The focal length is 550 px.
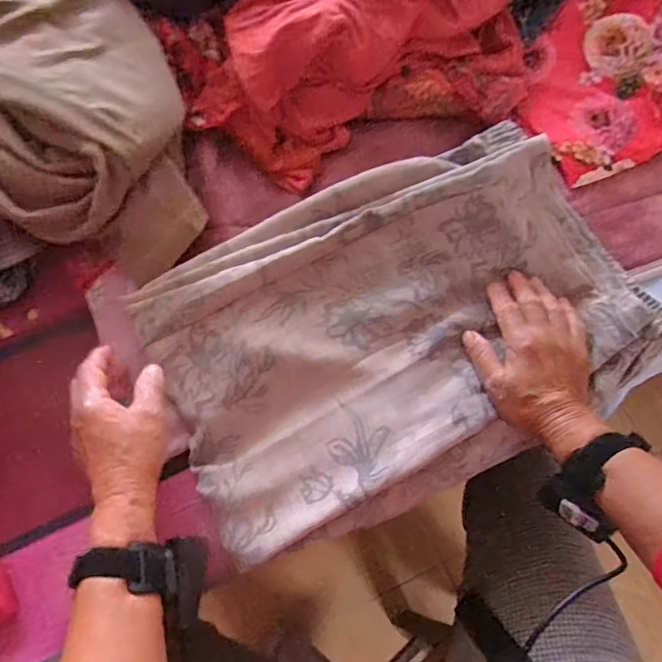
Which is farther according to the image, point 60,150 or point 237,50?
point 237,50

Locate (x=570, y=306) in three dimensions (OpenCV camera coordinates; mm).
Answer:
(235, -22, 545)

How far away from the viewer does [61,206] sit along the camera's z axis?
50.9 centimetres

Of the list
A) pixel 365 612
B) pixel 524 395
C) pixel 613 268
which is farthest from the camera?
pixel 365 612

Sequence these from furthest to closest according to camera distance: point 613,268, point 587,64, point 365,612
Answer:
point 365,612
point 587,64
point 613,268

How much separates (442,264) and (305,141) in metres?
0.189

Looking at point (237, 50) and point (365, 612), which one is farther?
point (365, 612)

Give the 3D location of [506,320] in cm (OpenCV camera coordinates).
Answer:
(16.6, -0.8, 52.4)

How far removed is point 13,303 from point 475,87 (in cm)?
52.3

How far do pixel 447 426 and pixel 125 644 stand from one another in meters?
0.306

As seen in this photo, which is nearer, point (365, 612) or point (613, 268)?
point (613, 268)

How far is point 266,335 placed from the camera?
50.8 centimetres

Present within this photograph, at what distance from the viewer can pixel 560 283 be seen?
0.559 m

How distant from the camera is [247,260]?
52.2 cm

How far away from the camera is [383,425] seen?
502 millimetres

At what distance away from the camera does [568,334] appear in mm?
521

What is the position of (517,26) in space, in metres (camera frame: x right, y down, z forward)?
(0.203, -0.324, 0.638)

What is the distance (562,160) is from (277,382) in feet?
1.270

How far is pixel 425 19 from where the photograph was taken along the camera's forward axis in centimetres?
61.3

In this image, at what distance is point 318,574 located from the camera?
3.252 ft

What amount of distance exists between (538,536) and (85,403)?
51.0 cm

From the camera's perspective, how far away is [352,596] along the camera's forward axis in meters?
0.972

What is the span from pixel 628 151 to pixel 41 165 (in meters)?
0.596
